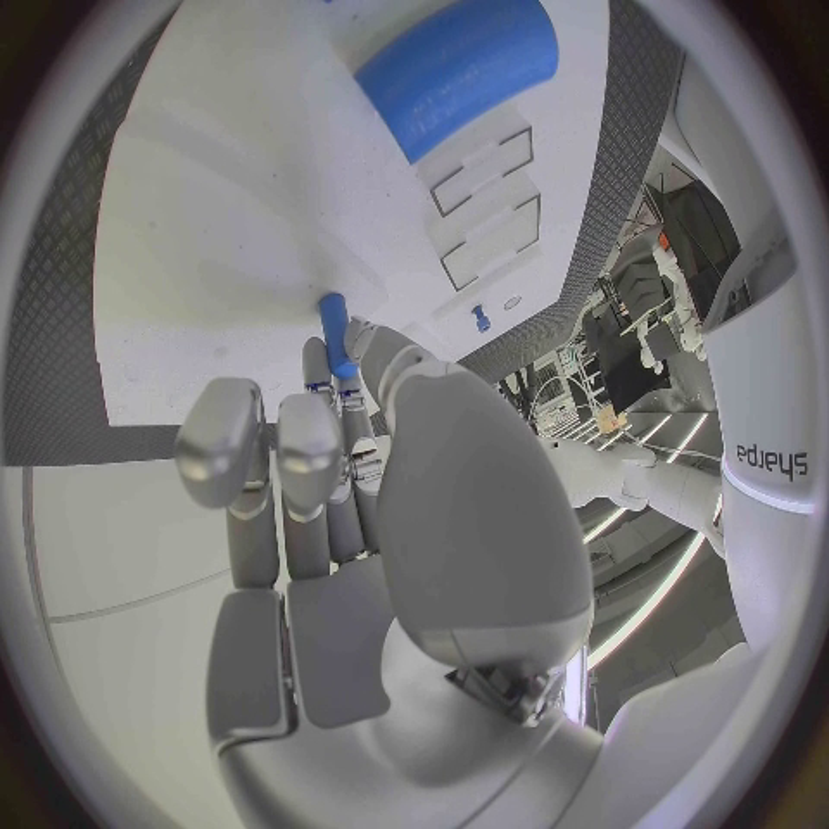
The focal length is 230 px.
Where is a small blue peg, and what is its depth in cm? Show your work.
Pixel: (332, 334)
Opposite edges: (329, 294), (346, 379)
Apparent size = sqrt((346 - 329)**2 + (379 - 294)**2) = 87 px
Actual size ~ 4.6 cm
Depth = focal length * actual size / apparent size = 230 * 4.6 / 87 = 12.2 cm
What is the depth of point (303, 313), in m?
0.141
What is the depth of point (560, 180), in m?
0.107
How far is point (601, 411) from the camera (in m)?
2.350
